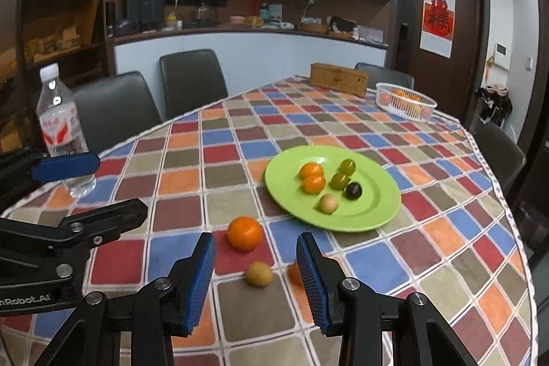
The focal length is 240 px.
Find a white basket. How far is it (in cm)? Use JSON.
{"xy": [419, 110], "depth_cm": 68.8}
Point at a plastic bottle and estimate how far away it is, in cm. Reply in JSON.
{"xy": [57, 112], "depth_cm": 24.2}
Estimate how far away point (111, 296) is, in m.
0.196
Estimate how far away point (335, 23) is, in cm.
174.0
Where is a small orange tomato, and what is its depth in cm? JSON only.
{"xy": [314, 184], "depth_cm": 33.5}
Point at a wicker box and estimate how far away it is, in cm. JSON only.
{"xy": [348, 80], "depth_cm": 87.8}
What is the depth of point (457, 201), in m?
0.338
